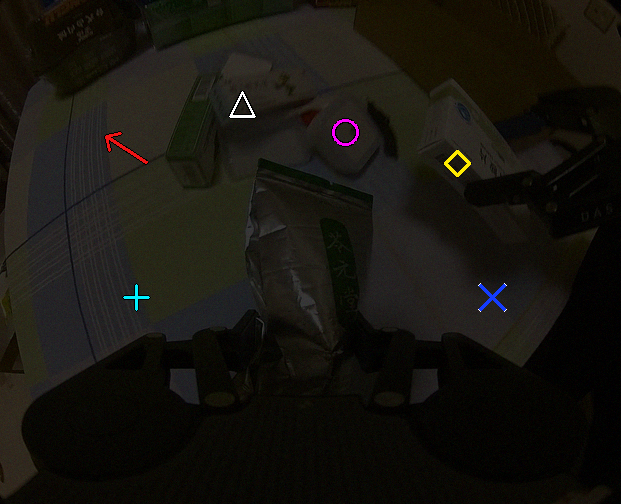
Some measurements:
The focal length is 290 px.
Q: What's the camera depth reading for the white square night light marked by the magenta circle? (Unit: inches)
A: 9.7 inches
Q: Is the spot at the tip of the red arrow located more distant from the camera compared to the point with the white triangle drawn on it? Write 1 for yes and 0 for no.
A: 1
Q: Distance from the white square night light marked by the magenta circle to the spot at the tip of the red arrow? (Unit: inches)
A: 11.6 inches
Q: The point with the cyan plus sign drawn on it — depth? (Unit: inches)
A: 8.7 inches
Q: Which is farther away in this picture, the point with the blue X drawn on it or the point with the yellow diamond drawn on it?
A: the point with the blue X drawn on it
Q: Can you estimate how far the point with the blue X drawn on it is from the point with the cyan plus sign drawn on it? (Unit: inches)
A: 13.0 inches
